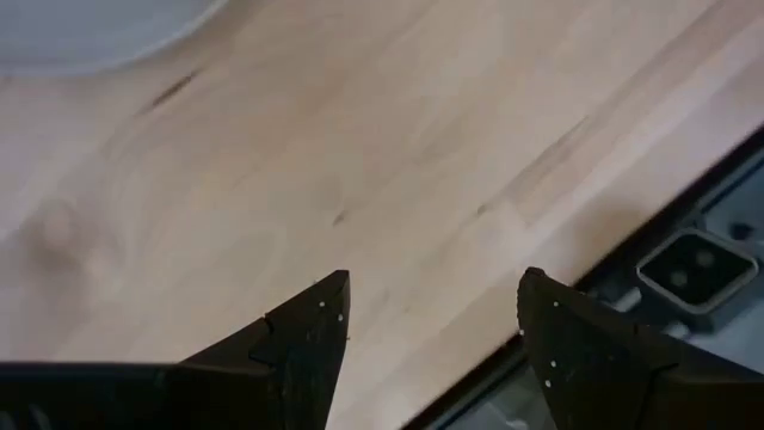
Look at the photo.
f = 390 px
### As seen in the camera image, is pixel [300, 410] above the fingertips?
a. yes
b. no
b.

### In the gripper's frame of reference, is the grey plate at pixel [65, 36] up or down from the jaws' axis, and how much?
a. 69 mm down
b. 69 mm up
b.

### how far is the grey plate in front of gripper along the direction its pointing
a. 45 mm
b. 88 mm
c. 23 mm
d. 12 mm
a.

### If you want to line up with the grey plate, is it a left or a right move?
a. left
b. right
a.

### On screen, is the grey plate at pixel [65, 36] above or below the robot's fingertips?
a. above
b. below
a.

